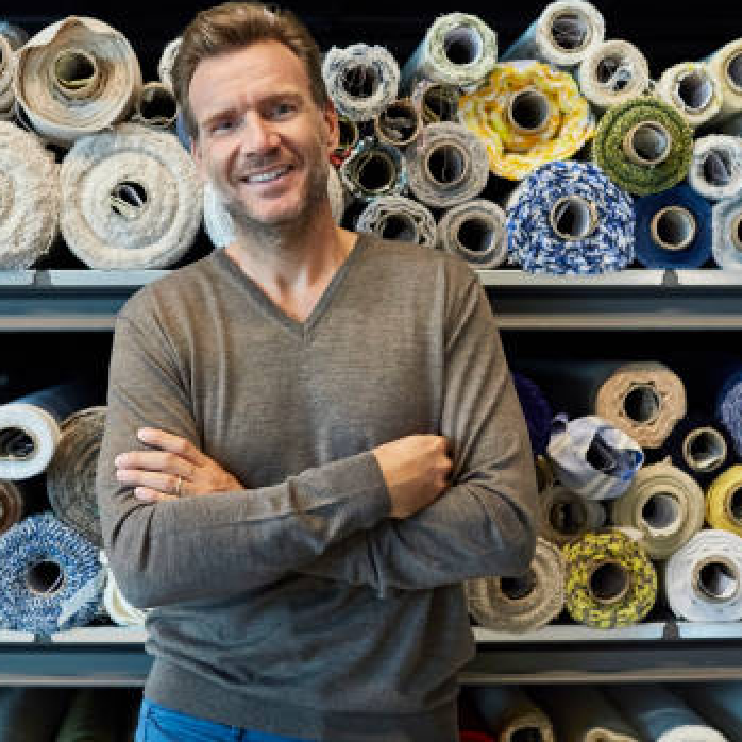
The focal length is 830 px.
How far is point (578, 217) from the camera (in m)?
1.250
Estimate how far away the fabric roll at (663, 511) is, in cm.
132.2
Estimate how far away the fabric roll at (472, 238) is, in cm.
127.9
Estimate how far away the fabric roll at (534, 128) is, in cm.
131.7
